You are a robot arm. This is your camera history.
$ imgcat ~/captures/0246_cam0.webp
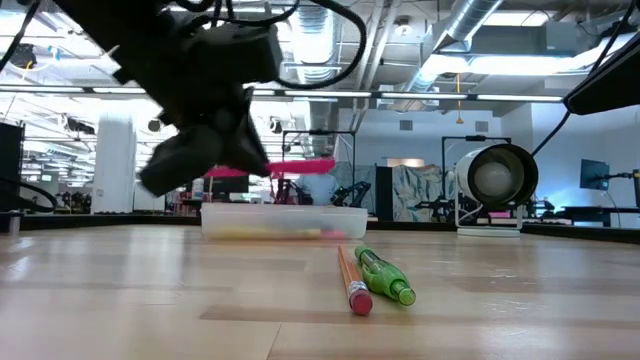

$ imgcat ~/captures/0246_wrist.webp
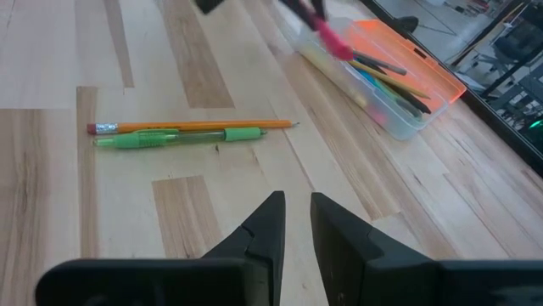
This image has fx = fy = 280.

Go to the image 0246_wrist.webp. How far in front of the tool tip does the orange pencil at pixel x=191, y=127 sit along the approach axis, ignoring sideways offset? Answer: Around 5.2 in forward.
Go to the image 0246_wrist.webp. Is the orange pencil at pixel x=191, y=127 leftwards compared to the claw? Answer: yes
